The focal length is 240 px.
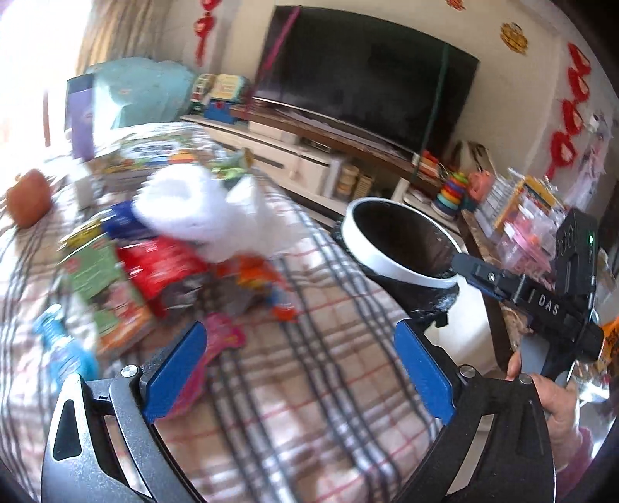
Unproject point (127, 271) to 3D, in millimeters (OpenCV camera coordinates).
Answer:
(-129, 13, 147)

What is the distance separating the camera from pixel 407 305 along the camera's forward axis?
25.7cm

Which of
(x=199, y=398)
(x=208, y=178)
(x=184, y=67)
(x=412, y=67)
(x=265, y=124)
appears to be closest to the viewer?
(x=199, y=398)

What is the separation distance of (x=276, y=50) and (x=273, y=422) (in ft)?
4.934

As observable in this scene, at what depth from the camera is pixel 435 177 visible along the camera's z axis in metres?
0.992

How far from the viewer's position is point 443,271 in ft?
1.101

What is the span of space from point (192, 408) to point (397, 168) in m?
1.150

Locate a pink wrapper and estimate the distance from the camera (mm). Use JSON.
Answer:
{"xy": [221, 341], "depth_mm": 164}

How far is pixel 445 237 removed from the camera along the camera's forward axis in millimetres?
352

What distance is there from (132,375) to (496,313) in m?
0.582

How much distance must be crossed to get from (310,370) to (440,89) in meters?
1.252

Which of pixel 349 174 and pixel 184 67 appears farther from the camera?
pixel 184 67

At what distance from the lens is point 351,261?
0.898ft

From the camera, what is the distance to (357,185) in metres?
1.193

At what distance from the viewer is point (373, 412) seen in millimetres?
153

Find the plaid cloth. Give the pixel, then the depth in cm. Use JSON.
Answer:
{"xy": [310, 387], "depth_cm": 16.1}

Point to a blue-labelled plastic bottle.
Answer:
(62, 344)

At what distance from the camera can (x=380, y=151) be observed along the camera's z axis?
3.522 feet

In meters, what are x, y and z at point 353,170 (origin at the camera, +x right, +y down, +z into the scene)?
(0.284, -0.433, 1.146)

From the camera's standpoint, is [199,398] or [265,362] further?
[265,362]
